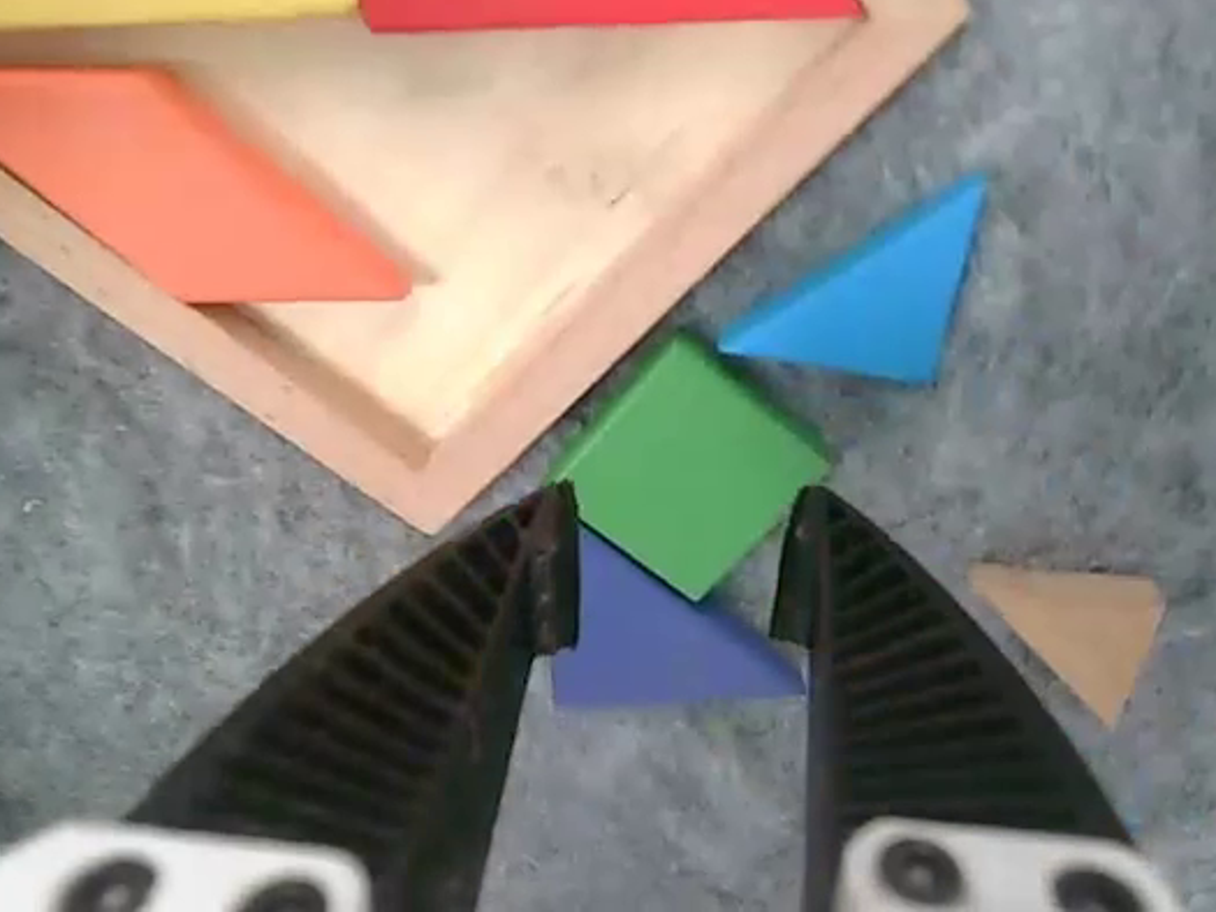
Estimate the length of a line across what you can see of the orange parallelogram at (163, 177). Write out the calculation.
Physical size: about 2.9 cm
Edges: (110, 249), (217, 106)
Apparent size = sqrt((217 - 110)^2 + (249 - 106)^2) = 179 px
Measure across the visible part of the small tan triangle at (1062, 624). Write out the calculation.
Physical size: about 2.2 cm
Edges: (1033, 654), (1114, 574)
Apparent size = sqrt((1114 - 1033)^2 + (654 - 574)^2) = 114 px
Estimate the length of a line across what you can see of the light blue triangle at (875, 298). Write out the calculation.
Physical size: about 2.5 cm
Edges: (846, 254), (928, 380)
Apparent size = sqrt((928 - 846)^2 + (380 - 254)^2) = 150 px
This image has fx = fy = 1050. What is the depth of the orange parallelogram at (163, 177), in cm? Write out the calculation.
Distance = focal length * physical size / apparent size = 1050 * 2.9 / 179 = 17.0 cm
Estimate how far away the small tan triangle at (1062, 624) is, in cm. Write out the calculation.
Distance = focal length * physical size / apparent size = 1050 * 2.2 / 114 = 20.3 cm
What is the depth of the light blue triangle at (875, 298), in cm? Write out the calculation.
Distance = focal length * physical size / apparent size = 1050 * 2.5 / 150 = 17.5 cm
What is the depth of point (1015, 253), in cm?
17.3
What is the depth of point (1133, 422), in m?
0.185
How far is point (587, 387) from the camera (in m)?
0.176
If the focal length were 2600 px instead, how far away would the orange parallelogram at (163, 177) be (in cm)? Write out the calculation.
Distance = focal length * physical size / apparent size = 2600 * 2.9 / 179 = 42.1 cm
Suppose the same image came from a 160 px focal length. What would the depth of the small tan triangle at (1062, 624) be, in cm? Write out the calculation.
Distance = focal length * physical size / apparent size = 160 * 2.2 / 114 = 3.1 cm
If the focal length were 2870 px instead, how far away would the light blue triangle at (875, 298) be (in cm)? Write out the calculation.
Distance = focal length * physical size / apparent size = 2870 * 2.5 / 150 = 47.8 cm
